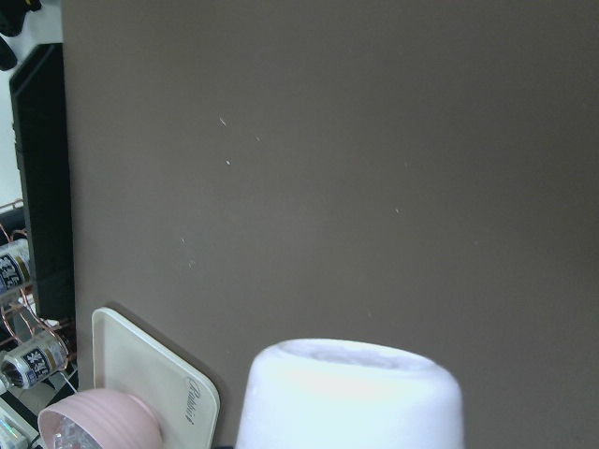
(1) Which is the far one, the spot at <501, 32> or the spot at <534, 341>? Answer in a sentence.
Solution: Depth comparison of the spot at <501, 32> and the spot at <534, 341>: the farther is the spot at <534, 341>.
(2) which is deeper the spot at <351, 385> or the spot at <586, 389>
Answer in a sentence.
Solution: Between the spot at <351, 385> and the spot at <586, 389>, the greater distance from the camera belongs to the spot at <586, 389>.
(3) How far away does the spot at <474, 200> sit from the point where this was shot? Answer in a sentence.
Solution: In this image, the depth of the spot at <474, 200> is roughly 0.297 m.
(4) Judging from the image, how far is the spot at <382, 104> from the spot at <534, 341>? Answer in a sentence.
Solution: The distance from the spot at <382, 104> to the spot at <534, 341> is 0.203 m.
(5) Could you estimate how far the spot at <382, 104> is from the camera? Answer in a sentence.
Solution: From the look of it, the spot at <382, 104> is 0.303 m from the camera.
